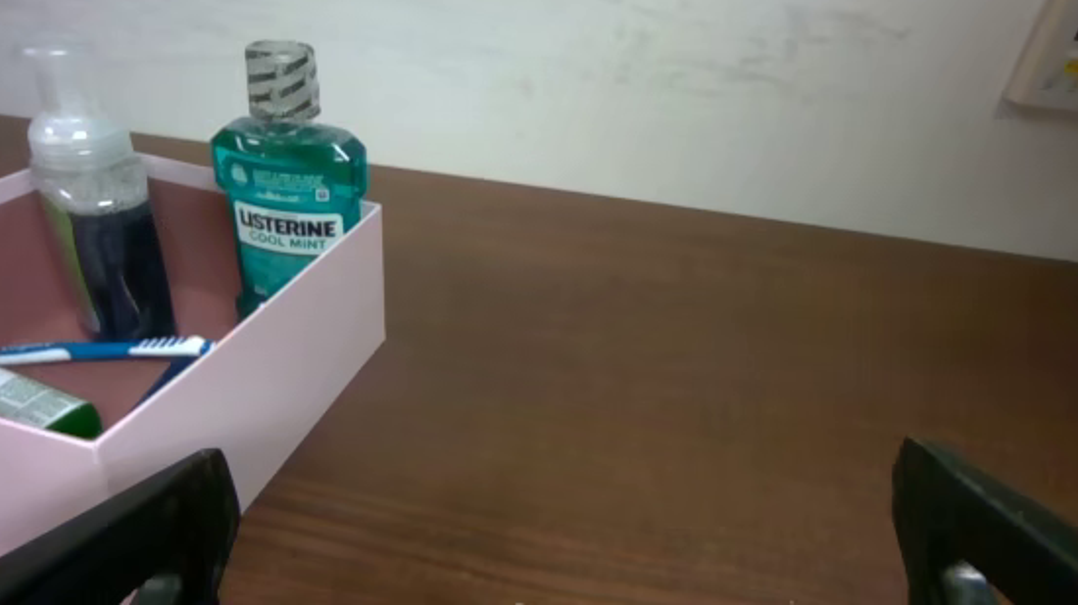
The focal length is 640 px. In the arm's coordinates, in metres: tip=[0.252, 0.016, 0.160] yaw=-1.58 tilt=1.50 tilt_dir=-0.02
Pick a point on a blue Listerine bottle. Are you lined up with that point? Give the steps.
Blue Listerine bottle: at (293, 161)
Going straight down, the gripper lands: below the image
Error right in the image: about -0.118 m
Error up in the image: about 0.226 m
Image right, in the arm's axes = (cos(yaw), sin(yaw)) = (cos(-1.58), sin(-1.58)) = (-0.009, -1.000)
Image up, in the arm's axes = (-sin(yaw), cos(yaw)) = (1.000, -0.009)
Move = error right * image right + error up * image up = -0.118 * (-0.009, -1.000) + 0.226 * (1.000, -0.009) = (0.227, 0.116) m
New position = tip + move = (0.252, 0.016) + (0.227, 0.116) = (0.479, 0.132) m
Length of the move = sqrt(0.227^2 + 0.116^2) = 0.255 m
Lined up (within 0.02 m)? 0.255 >= 0.02, so no
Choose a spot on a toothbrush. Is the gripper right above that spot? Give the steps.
Toothbrush: at (175, 347)
Going straight down, the gripper lands: below the image
Error right in the image: about -0.186 m
Error up in the image: about 0.210 m
Image right, in the arm's axes = (cos(yaw), sin(yaw)) = (cos(-1.58), sin(-1.58)) = (-0.009, -1.000)
Image up, in the arm's axes = (-sin(yaw), cos(yaw)) = (1.000, -0.009)
Move = error right * image right + error up * image up = -0.186 * (-0.009, -1.000) + 0.210 * (1.000, -0.009) = (0.212, 0.184) m
New position = tip + move = (0.252, 0.016) + (0.212, 0.184) = (0.464, 0.200) m
Length of the move = sqrt(0.212^2 + 0.184^2) = 0.281 m
Lined up (within 0.02 m)? 0.281 >= 0.02, so no
